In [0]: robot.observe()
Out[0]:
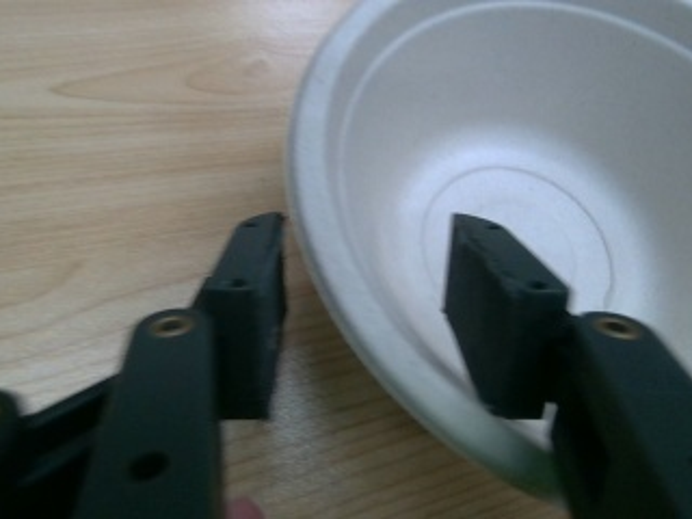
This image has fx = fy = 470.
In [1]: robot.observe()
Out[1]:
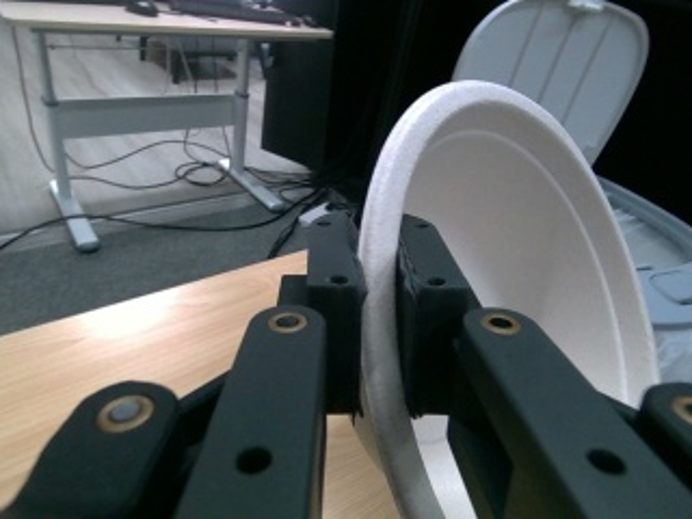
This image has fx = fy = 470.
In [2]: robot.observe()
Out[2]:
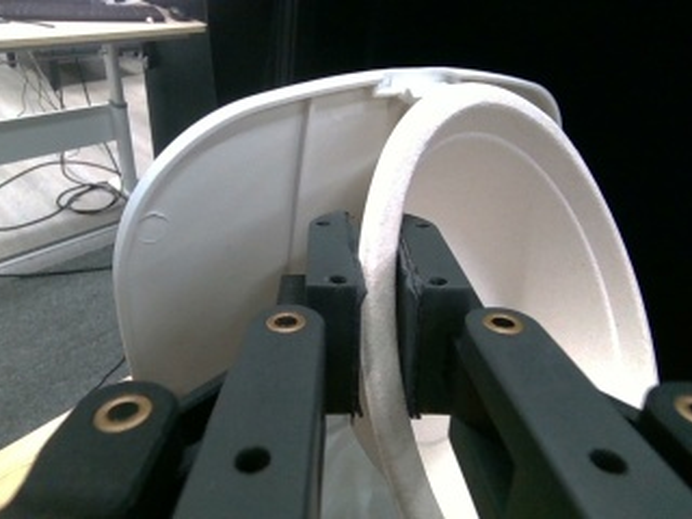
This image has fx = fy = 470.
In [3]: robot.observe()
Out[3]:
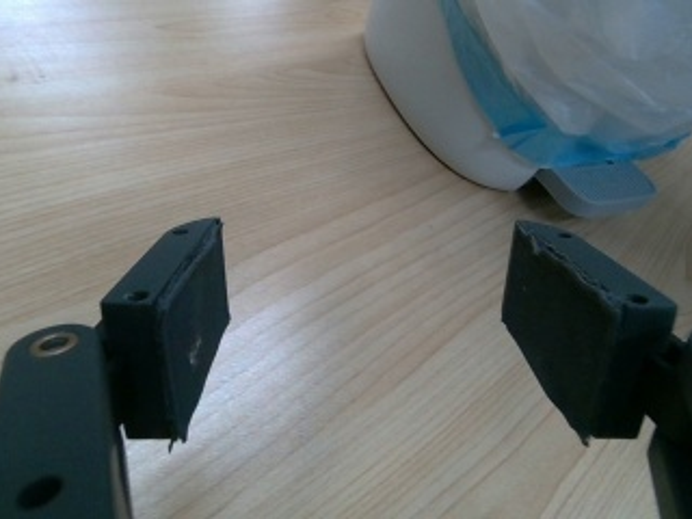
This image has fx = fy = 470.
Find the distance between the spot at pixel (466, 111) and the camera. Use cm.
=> Approximately 24.4 centimeters.
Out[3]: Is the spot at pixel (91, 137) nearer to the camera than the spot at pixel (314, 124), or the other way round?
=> The spot at pixel (91, 137).
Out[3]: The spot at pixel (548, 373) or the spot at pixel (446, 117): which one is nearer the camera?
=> The spot at pixel (548, 373).
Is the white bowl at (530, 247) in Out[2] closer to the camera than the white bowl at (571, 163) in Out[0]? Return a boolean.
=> False
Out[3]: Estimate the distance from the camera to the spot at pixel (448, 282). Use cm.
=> Approximately 22.2 centimeters.
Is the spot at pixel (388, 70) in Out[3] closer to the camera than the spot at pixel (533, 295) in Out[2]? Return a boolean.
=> False
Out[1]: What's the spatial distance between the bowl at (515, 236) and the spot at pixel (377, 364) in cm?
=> Approximately 12.9 centimeters.
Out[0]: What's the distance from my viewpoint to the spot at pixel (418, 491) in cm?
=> Approximately 10.8 centimeters.
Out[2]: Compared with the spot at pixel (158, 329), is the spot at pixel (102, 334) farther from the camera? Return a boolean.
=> True
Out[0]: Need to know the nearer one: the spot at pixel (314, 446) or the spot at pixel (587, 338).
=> The spot at pixel (587, 338).
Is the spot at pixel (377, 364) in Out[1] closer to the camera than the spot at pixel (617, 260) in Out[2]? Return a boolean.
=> True
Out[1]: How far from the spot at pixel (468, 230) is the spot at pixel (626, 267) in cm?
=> Approximately 6.7 centimeters.
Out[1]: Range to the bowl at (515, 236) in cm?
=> Approximately 19.8 centimeters.
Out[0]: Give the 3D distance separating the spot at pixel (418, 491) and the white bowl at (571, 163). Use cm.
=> Approximately 10.4 centimeters.
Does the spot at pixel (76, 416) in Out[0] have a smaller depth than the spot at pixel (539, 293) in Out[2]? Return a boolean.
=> True
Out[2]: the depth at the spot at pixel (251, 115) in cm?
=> Approximately 11.1 centimeters.
